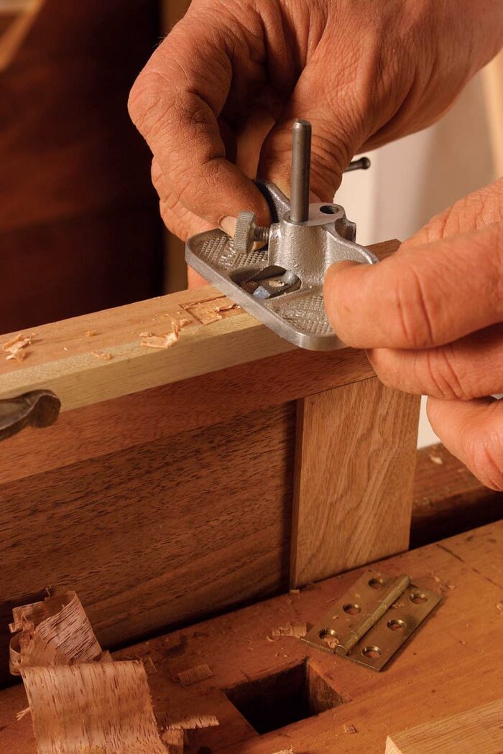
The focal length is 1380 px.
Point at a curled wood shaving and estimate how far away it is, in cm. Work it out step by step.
Pixel: (52, 634)
Endpoints: (11, 641), (91, 627)
Span in pixels = √((91 − 11)² + (641 − 627)²) = 81 px
Real span ≈ 2.7 cm
Distance = focal length × real span / span in pixels = 1380 × 2.7 / 81 = 46.0 cm
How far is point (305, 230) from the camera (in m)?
0.45
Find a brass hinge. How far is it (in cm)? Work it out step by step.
Pixel: (374, 619)
Endpoints: (313, 646), (429, 590)
Span in pixels = √((429 − 313)² + (646 − 590)²) = 129 px
Real span ≈ 4.6 cm
Distance = focal length × real span / span in pixels = 1380 × 4.6 / 129 = 49.2 cm
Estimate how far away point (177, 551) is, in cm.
48.9
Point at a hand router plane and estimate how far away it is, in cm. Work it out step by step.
Pixel: (283, 256)
Endpoints: (267, 326), (310, 124)
Span in pixels = √((310 − 267)² + (326 − 124)²) = 207 px
Real span ≈ 6.8 cm
Distance = focal length × real span / span in pixels = 1380 × 6.8 / 207 = 45.3 cm
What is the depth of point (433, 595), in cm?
50.8
